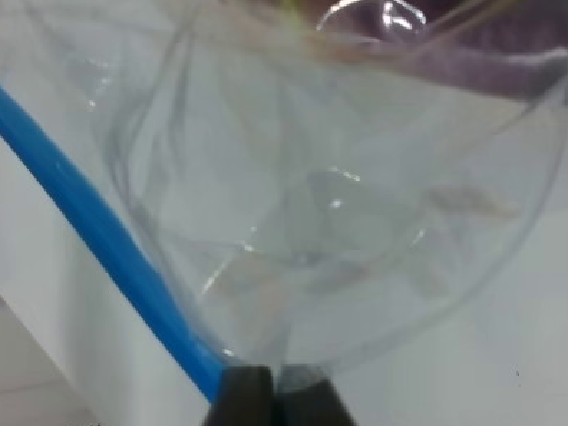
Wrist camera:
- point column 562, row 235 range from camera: 26.3 centimetres
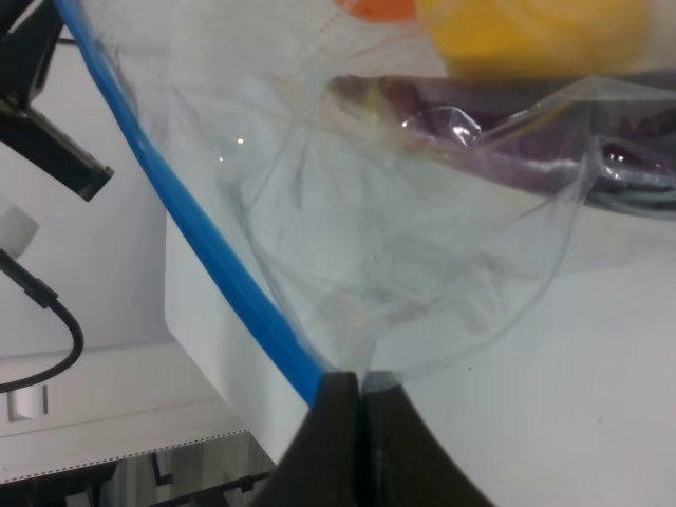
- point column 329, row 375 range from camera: 11.4 centimetres
